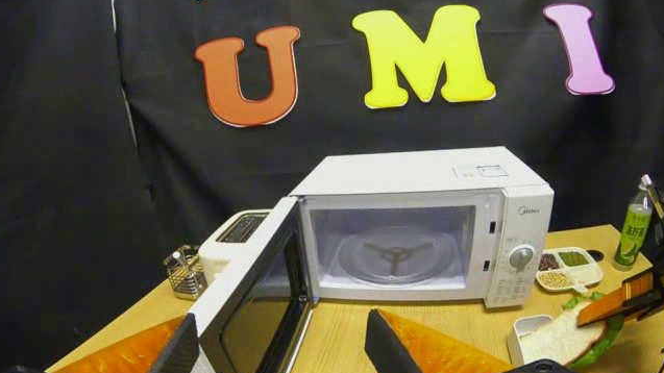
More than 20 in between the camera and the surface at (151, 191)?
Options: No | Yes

Yes

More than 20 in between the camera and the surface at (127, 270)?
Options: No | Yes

Yes

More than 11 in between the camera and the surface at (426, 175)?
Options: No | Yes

Yes

